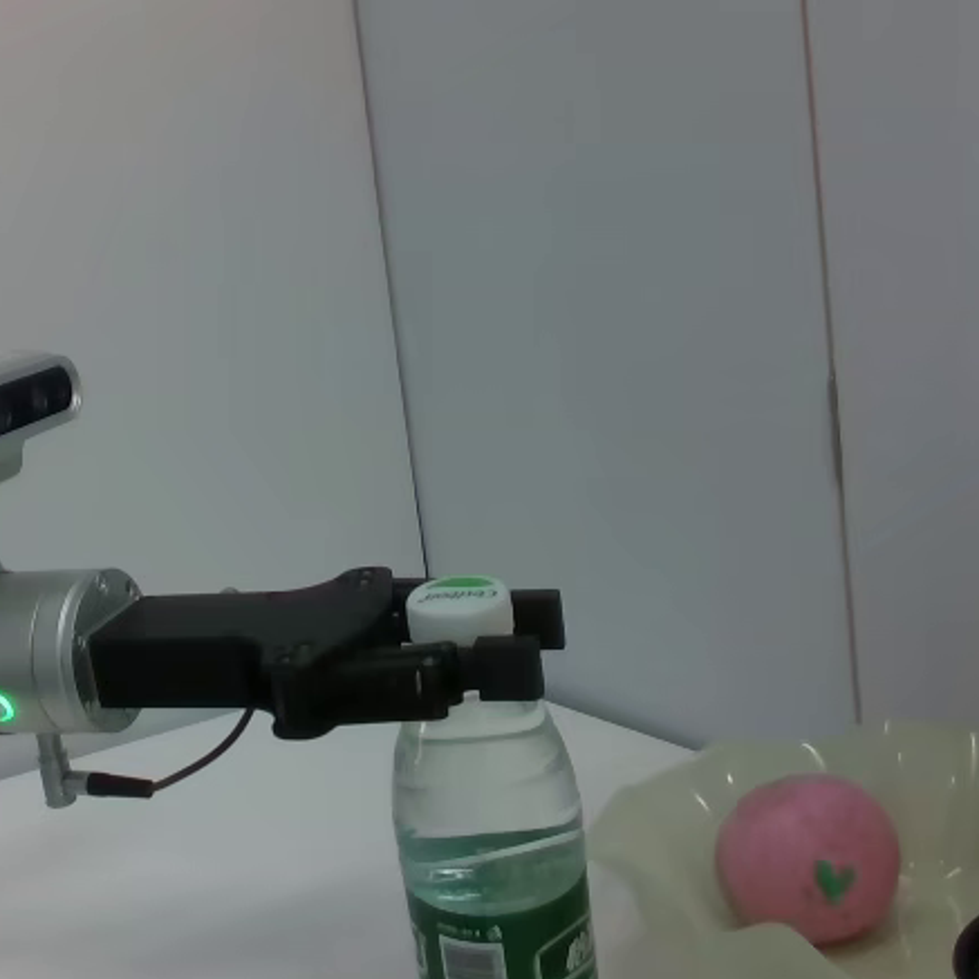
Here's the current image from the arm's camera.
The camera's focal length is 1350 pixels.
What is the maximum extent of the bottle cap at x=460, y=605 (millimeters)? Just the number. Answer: 33
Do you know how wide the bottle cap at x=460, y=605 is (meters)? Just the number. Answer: 0.023
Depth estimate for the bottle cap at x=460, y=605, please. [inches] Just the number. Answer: 17.0
